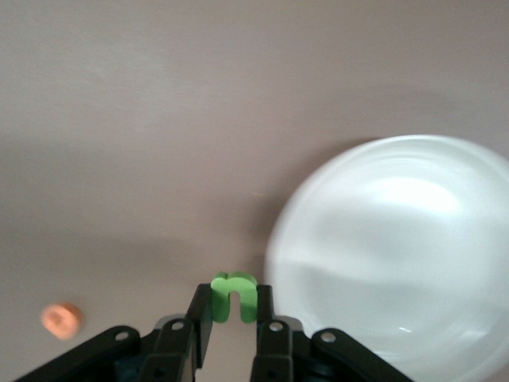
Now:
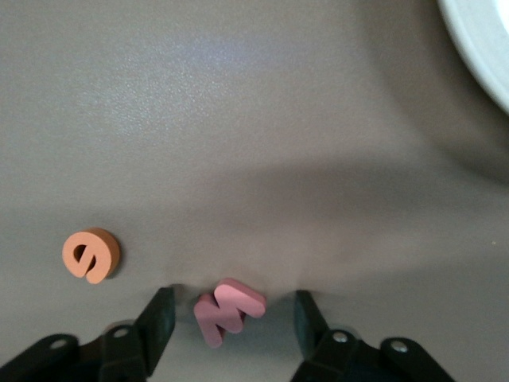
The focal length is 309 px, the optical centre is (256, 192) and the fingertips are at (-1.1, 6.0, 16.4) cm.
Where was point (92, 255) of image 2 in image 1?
[64, 321]
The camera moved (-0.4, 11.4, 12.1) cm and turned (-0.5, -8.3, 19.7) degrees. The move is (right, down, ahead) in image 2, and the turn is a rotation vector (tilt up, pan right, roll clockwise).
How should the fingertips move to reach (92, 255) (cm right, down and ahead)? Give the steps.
In image 1: (64, 321)
Lens distortion: small
With the camera's turn undone = (64, 321) rotated by (0.5, 8.3, -19.7) degrees = (170, 356)
Disparity in y = 356 − 255 = 101 px
Pixels from centre = 356 − 192 = 164 px
Depth = (focal length × move down − pixels from centre × move ahead) / disparity = (309 × 11.4 − 164 × 12.1) / 101 = (3522.6 − 1984.4) / 101 = 1538.2 / 101 = 15.2 cm
Right of the camera = (x − centre x) × depth / focal length = (92 − 256) × 15.2 / 309 = -8.1 cm
Down from the camera = (y − centre y) × depth / focal length = (255 − 192) × 15.2 / 309 = 3.1 cm
Offset = (right, down, depth) − fingertips = (-8.1, 3.1, 15.2) − (-1.1, 6.0, 16.4) = (-7.0, -2.9, -1.2) cm
Between the fingers? no
